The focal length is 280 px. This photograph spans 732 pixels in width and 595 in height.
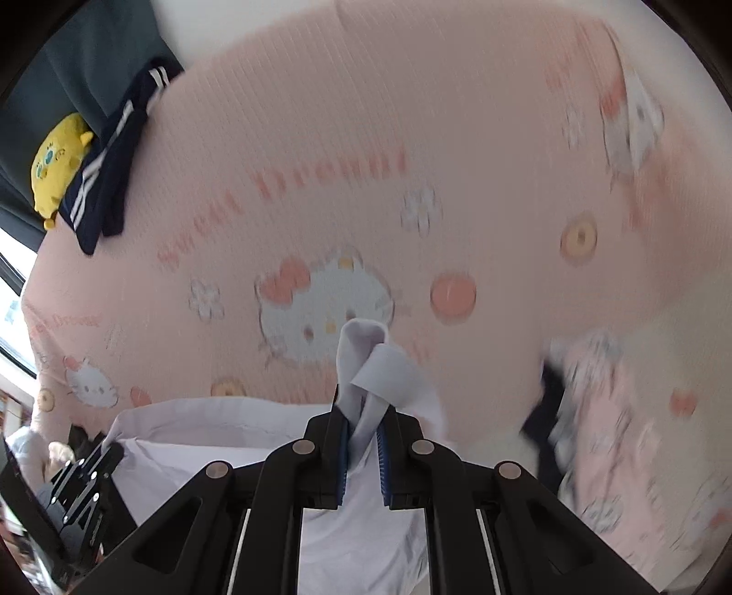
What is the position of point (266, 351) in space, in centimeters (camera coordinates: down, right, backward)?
(5.3, -13.5, -37.2)

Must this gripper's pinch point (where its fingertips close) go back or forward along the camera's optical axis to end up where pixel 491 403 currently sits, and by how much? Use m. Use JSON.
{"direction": "forward", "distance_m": 0.168}

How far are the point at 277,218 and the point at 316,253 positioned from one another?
67mm

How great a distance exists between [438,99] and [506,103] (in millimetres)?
94

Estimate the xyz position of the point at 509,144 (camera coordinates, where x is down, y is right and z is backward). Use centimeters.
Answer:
(-21.9, 18.8, -27.9)

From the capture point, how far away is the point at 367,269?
0.363 meters

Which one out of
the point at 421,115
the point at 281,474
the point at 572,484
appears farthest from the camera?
the point at 421,115

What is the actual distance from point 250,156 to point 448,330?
332mm

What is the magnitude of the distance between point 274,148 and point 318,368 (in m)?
0.287

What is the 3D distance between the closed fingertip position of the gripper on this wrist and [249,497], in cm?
7.8

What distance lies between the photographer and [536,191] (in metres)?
0.311

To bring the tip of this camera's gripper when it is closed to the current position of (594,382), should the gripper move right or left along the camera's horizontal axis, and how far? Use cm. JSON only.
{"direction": "right", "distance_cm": 23.2}

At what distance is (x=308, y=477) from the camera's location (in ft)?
0.219

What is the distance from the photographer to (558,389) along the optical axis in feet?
0.871

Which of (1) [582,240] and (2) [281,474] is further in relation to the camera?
(1) [582,240]

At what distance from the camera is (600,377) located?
200 mm

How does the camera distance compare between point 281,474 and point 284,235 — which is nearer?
point 281,474

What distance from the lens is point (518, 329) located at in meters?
0.334

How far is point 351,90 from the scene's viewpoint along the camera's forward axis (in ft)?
0.784

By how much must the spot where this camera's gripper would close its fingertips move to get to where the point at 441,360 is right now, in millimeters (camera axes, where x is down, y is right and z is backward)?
(24, 98, -218)

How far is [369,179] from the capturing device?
30.9cm

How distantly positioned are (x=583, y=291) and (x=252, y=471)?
0.442 meters

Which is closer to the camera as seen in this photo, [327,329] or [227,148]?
[227,148]

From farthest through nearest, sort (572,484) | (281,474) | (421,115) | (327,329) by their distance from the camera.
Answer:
(327,329)
(421,115)
(572,484)
(281,474)

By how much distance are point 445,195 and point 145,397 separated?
0.636 metres

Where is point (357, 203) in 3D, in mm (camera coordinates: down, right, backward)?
(-133, -7, -323)

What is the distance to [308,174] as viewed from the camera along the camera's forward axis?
295 mm
